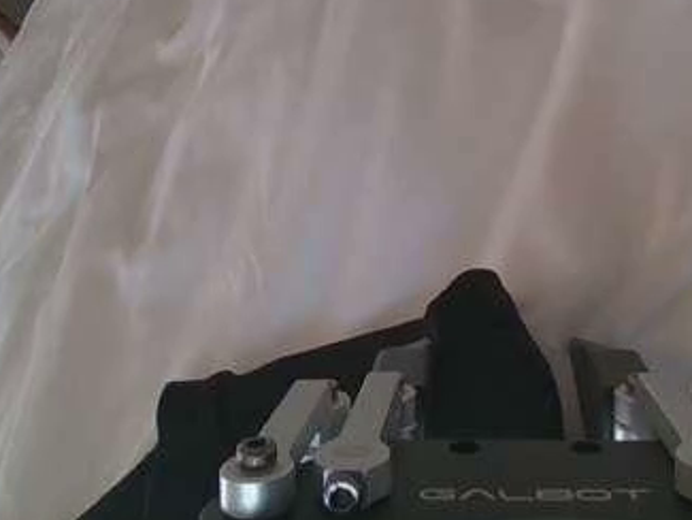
Question: Estimate how far from the lens the spot at (28, 393) is. (in millimetres) Tell me briefly.
Answer: Maybe 447 millimetres.

Question: Estimate how far from the lens the spot at (418, 207) is. (in millimetres) Tell me briefly.
Answer: That's 287 millimetres.

Question: Is the camera closer to the spot at (424, 269) than to the spot at (113, 401)? Yes or no?
Answer: Yes.

Question: what depth is the spot at (561, 120) at
(in millimetres) Tell me briefly.
Answer: It's about 254 millimetres away.

Question: The spot at (541, 376) closer than 130 millimetres to the lens? Yes or no?
Answer: No.

Question: Straight-line distance, the spot at (561, 120) to the spot at (418, 207) (millimetres)? Tell me briefly.
Answer: Just about 59 millimetres.

Question: what depth is the spot at (405, 310) at
(in millimetres) Tell me briefly.
Answer: 267 millimetres or so.

